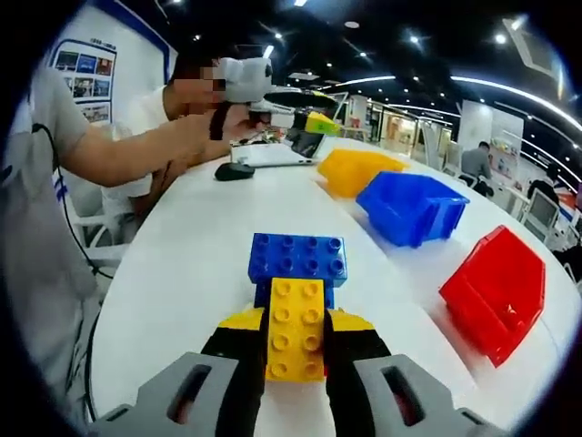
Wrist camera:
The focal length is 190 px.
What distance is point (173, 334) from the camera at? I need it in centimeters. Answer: around 11.8 centimeters
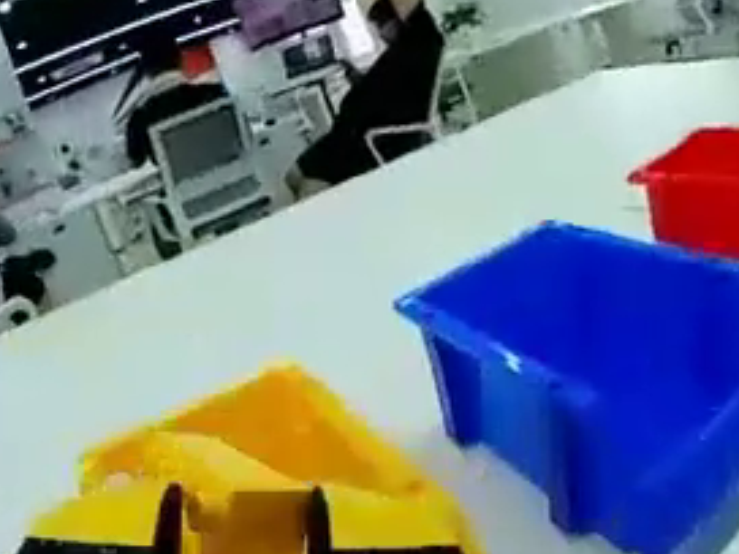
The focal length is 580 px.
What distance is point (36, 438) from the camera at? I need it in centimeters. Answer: around 42.2 centimeters
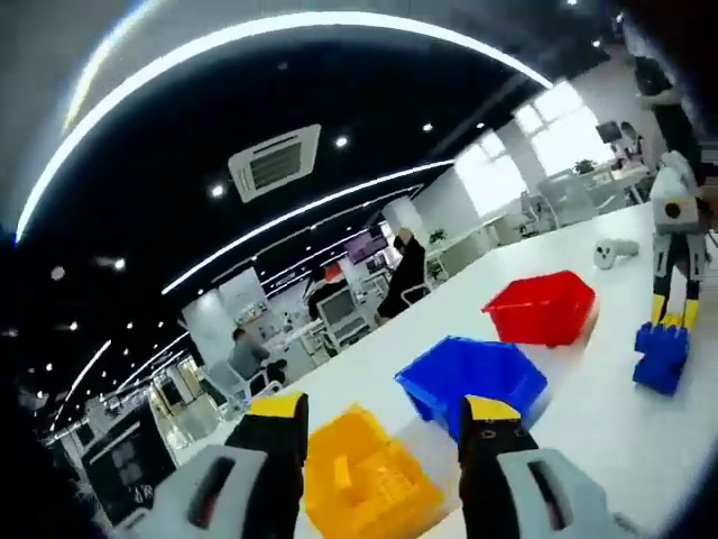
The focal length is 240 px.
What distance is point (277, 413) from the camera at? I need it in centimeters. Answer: around 8.1 centimeters
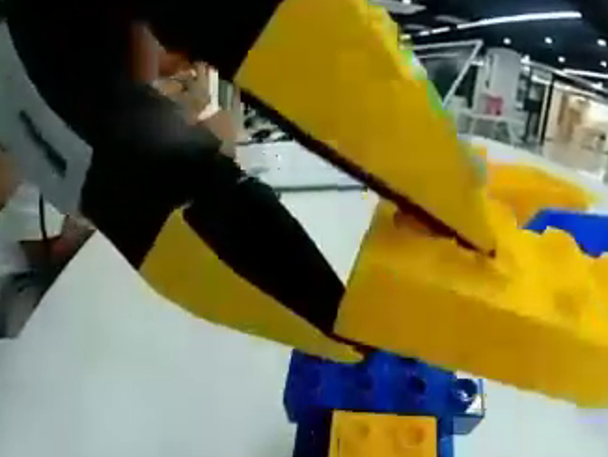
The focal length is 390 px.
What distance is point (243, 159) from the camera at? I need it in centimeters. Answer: around 72.5 centimeters
